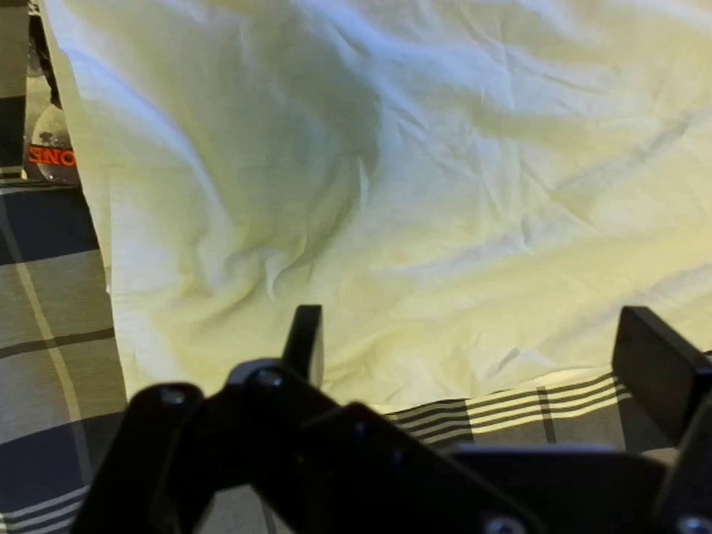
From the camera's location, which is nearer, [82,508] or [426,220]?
[82,508]

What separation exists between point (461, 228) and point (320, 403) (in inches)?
14.35

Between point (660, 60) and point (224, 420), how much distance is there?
0.467 m

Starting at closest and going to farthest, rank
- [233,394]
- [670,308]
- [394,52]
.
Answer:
[233,394]
[394,52]
[670,308]

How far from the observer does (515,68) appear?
17.08 inches

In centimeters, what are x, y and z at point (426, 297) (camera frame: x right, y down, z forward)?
(6.0, 2.6, 46.7)

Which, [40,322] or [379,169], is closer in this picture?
[379,169]

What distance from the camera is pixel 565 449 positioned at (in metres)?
0.096

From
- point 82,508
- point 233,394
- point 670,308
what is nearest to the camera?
point 82,508

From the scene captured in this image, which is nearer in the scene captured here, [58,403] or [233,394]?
[233,394]

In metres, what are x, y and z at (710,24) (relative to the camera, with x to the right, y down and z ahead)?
(0.283, -0.193, 0.431)

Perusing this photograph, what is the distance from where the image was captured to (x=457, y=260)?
1.507 ft

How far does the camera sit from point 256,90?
45.3 cm

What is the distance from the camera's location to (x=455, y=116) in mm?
438

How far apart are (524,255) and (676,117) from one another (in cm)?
16.4

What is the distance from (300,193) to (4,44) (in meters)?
0.293

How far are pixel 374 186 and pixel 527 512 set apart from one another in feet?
1.256

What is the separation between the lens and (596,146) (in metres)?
0.443

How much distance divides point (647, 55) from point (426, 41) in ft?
0.584

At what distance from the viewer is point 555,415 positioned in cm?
55.6

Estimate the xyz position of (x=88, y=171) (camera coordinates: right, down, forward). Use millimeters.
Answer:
(-234, -84, 482)

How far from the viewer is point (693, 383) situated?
123 mm

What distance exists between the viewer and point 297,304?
0.472m
